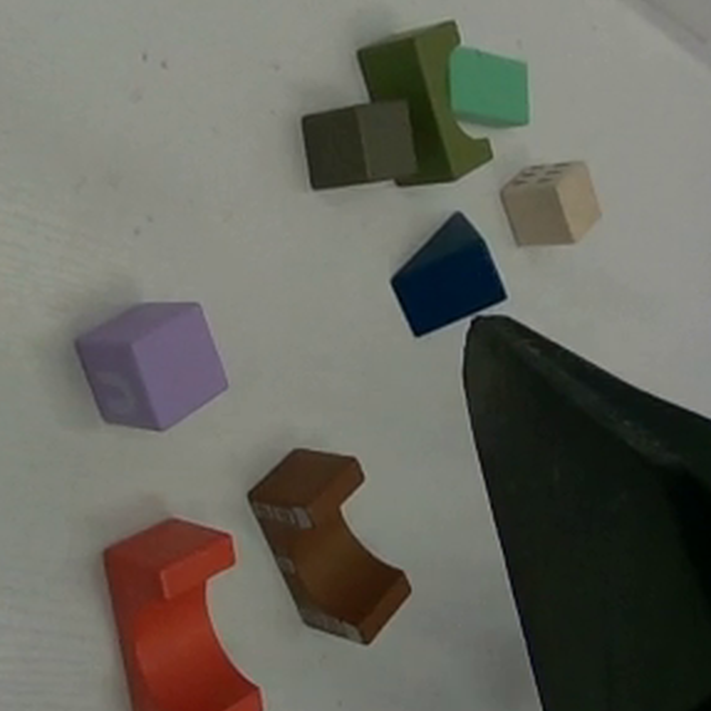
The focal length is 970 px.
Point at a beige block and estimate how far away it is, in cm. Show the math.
Pixel: (553, 206)
Opposite edges: (508, 215), (595, 194)
Apparent span = √((595 − 508)² + (215 − 194)²) = 89 px
Actual span ≈ 4.0 cm
Depth = focal length × actual span ÷ apparent span = 970 × 4.0 ÷ 89 = 43.6 cm
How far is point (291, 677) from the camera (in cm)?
34.4
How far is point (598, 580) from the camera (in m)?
0.093
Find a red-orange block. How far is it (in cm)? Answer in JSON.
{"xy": [194, 697], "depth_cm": 29.4}
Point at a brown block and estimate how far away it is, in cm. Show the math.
Pixel: (343, 585)
Opposite edges: (290, 452), (373, 637)
Apparent span = √((373 − 290)² + (637 − 452)²) = 203 px
Actual span ≈ 6.8 cm
Depth = focal length × actual span ÷ apparent span = 970 × 6.8 ÷ 203 = 32.5 cm
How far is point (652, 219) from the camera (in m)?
0.537
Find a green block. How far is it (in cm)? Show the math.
Pixel: (405, 65)
Opposite edges: (405, 33), (447, 181)
Apparent span = √((447 − 405)² + (181 − 33)²) = 154 px
Actual span ≈ 6.0 cm
Depth = focal length × actual span ÷ apparent span = 970 × 6.0 ÷ 154 = 37.8 cm
